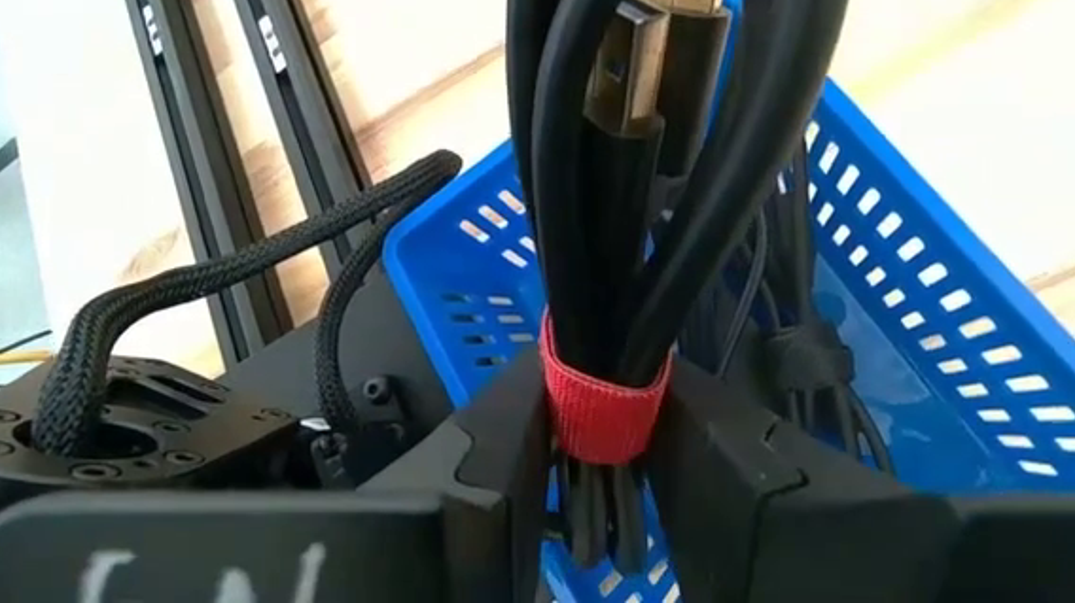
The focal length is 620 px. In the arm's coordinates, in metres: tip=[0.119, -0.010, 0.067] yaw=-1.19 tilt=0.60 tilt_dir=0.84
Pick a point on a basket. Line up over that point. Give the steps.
Basket: pixel (916, 358)
Where the gripper would land: (599, 375)
Offset right in the picture ≈ 0.071 m
Offset up in the picture ≈ 0.005 m
Picture right, in the arm's axes = (cos(yaw), sin(yaw)) = (cos(-1.19), sin(-1.19)) = (0.372, -0.928)
Picture up, in the arm's axes = (-sin(yaw), cos(yaw)) = (0.928, 0.372)
Move = offset right × picture right + offset up × picture up = 0.071 × (0.372, -0.928) + 0.005 × (0.928, 0.372) = (0.031, -0.064) m
Target = tip + move = (0.119, -0.010) + (0.031, -0.064) = (0.150, -0.074) m
Length of the move = √(0.031² + (-0.064)²) = 0.071 m
Lined up already (within 0.02 m)? 0.071 ≥ 0.02, so no
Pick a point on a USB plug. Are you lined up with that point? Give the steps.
USB plug: pixel (661, 17)
Where the gripper would land: (599, 375)
Offset right in the picture ≈ 0.018 m
Offset up in the picture ≈ 0.040 m
Picture right, in the arm's axes = (cos(yaw), sin(yaw)) = (cos(-1.19), sin(-1.19)) = (0.372, -0.928)
Picture up, in the arm's axes = (-sin(yaw), cos(yaw)) = (0.928, 0.372)
Move = offset right × picture right + offset up × picture up = 0.018 × (0.372, -0.928) + 0.040 × (0.928, 0.372) = (0.044, -0.002) m
Target = tip + move = (0.119, -0.010) + (0.044, -0.002) = (0.163, -0.012) m
Length of the move = √(0.044² + (-0.002)²) = 0.044 m
Lined up (within 0.02 m)? 0.044 ≥ 0.02, so no
